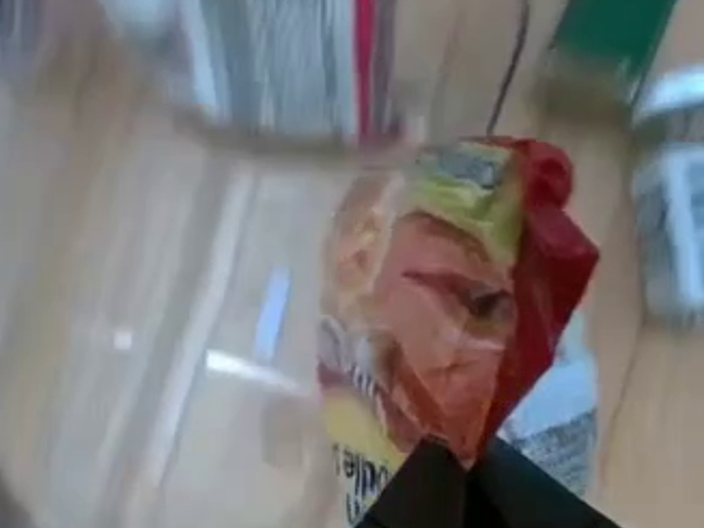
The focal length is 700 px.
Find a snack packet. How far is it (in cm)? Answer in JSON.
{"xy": [459, 257], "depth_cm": 9.3}
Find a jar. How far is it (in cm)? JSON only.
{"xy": [698, 190], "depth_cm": 28.3}
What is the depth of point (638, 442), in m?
0.319
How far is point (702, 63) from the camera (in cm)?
33.0
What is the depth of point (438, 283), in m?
0.095
